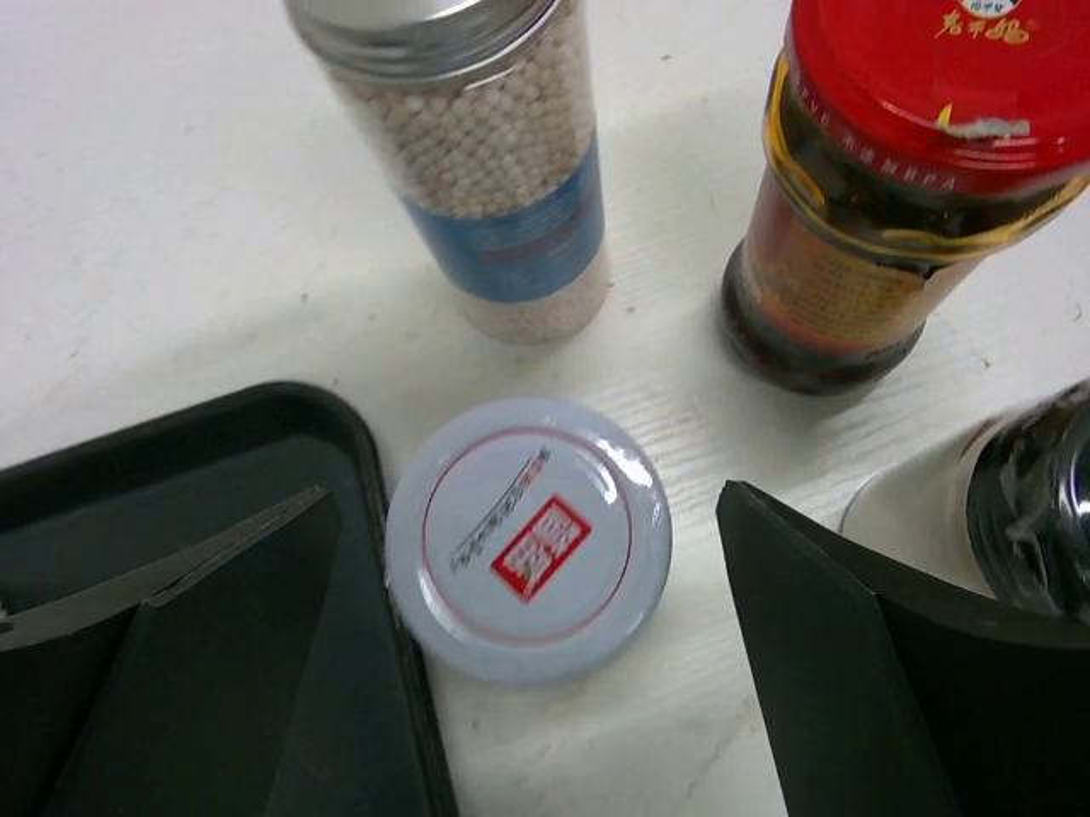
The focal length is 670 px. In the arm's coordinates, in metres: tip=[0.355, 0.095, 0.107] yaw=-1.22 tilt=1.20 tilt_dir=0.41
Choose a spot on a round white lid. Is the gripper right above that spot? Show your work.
Round white lid: at (530, 537)
Spot straight below the gripper: (525, 501)
Gap right in the picture ≈ 0.002 m
Gap up in the picture ≈ -0.008 m
Picture right, in the arm's axes = (cos(yaw), sin(yaw)) = (cos(-1.22), sin(-1.22)) = (0.344, -0.939)
Picture up, in the arm's axes = (-sin(yaw), cos(yaw)) = (0.939, 0.344)
Move = gap right × picture right + gap up × picture up = 0.002 × (0.344, -0.939) + (-0.008) × (0.939, 0.344) = (-0.007, -0.005) m
New position = tip + move = (0.355, 0.095) + (-0.007, -0.005) = (0.348, 0.090) m
Length of the move = √((-0.007)² + (-0.005)²) = 0.009 m
Lined up (within 0.02 m)? 0.009 < 0.02, so yes
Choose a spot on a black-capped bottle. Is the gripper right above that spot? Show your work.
Black-capped bottle: at (1022, 494)
Spot straight below the gripper: (525, 501)
Gap right in the picture ≈ 0.095 m
Gap up in the picture ≈ -0.005 m
Picture right, in the arm's axes = (cos(yaw), sin(yaw)) = (cos(-1.22), sin(-1.22)) = (0.344, -0.939)
Picture up, in the arm's axes = (-sin(yaw), cos(yaw)) = (0.939, 0.344)
Move = gap right × picture right + gap up × picture up = 0.095 × (0.344, -0.939) + (-0.005) × (0.939, 0.344) = (0.028, -0.091) m
New position = tip + move = (0.355, 0.095) + (0.028, -0.091) = (0.383, 0.004) m
Length of the move = √(0.028² + (-0.091)²) = 0.095 m
Lined up (within 0.02 m)? 0.095 ≥ 0.02, so no
